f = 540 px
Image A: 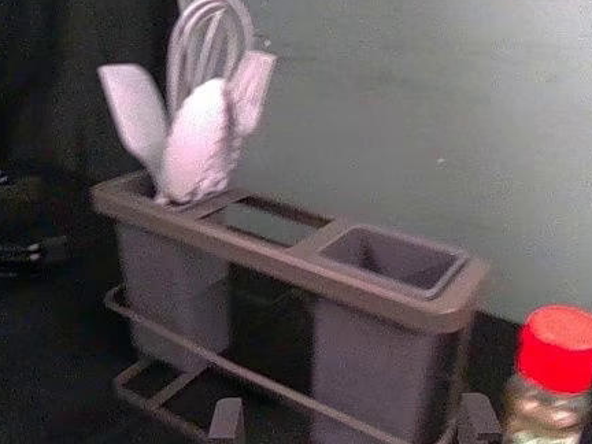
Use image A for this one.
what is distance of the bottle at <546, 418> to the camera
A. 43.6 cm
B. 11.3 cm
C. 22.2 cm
C. 22.2 cm
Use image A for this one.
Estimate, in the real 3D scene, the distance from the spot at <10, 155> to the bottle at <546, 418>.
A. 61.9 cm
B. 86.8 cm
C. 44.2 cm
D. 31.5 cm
B. 86.8 cm
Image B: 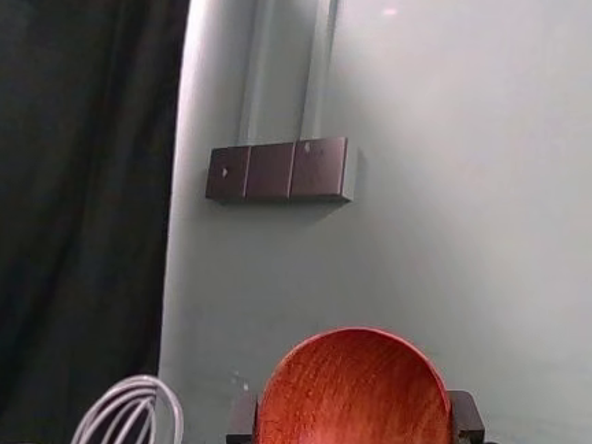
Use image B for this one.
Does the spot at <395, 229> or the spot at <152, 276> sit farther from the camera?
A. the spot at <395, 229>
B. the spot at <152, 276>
B. the spot at <152, 276>
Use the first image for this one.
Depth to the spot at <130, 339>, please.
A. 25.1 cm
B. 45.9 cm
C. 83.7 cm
B. 45.9 cm
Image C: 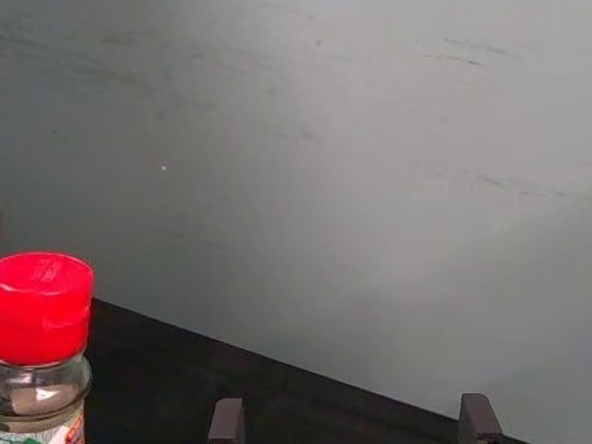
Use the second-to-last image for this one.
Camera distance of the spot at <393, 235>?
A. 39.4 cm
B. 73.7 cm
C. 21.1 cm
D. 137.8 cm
B. 73.7 cm
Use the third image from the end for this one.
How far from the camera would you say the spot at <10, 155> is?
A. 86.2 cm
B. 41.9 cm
A. 86.2 cm
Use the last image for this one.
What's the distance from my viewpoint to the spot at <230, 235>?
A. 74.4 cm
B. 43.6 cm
A. 74.4 cm
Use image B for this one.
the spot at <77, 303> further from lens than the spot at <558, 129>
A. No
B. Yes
B. Yes
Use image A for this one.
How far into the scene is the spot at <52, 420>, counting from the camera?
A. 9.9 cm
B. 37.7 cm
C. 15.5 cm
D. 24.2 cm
B. 37.7 cm
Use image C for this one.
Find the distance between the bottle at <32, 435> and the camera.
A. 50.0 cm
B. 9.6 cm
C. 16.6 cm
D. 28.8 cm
C. 16.6 cm
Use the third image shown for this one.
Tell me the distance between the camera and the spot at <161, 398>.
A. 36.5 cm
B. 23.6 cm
A. 36.5 cm
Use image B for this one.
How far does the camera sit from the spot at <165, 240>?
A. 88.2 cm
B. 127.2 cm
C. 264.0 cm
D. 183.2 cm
A. 88.2 cm
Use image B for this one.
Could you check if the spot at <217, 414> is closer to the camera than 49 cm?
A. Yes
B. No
B. No
